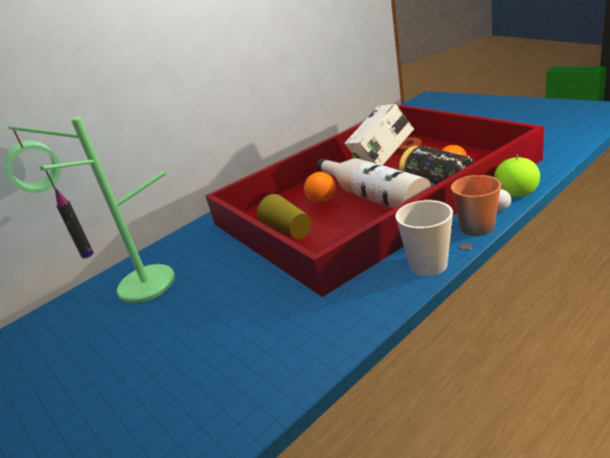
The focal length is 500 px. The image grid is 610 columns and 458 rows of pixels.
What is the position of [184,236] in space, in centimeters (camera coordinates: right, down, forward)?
(-26.9, 1.7, 110.3)

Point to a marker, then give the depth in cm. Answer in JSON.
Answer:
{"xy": [73, 225], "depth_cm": 68.2}

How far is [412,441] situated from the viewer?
4.602 feet

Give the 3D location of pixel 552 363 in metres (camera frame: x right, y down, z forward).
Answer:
(0.740, 0.402, 1.550)

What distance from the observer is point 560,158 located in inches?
42.54

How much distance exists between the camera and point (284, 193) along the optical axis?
119.0 centimetres

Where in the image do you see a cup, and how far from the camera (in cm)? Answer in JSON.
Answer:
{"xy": [477, 207], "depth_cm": 85.6}

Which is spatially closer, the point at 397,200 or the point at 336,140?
the point at 397,200

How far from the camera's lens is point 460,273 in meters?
0.821

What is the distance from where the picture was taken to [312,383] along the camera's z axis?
0.672 metres

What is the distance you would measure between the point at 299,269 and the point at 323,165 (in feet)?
1.264

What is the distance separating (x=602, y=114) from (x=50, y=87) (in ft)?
4.073

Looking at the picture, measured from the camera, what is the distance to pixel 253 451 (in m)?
0.596

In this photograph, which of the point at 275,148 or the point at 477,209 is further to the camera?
the point at 275,148

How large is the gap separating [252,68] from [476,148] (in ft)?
1.944

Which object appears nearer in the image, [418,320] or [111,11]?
[418,320]

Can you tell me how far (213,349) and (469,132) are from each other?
2.604ft

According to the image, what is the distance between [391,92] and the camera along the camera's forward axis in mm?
1709

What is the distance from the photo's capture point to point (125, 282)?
0.957m

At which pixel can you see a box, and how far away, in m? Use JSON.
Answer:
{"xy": [379, 134], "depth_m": 1.067}
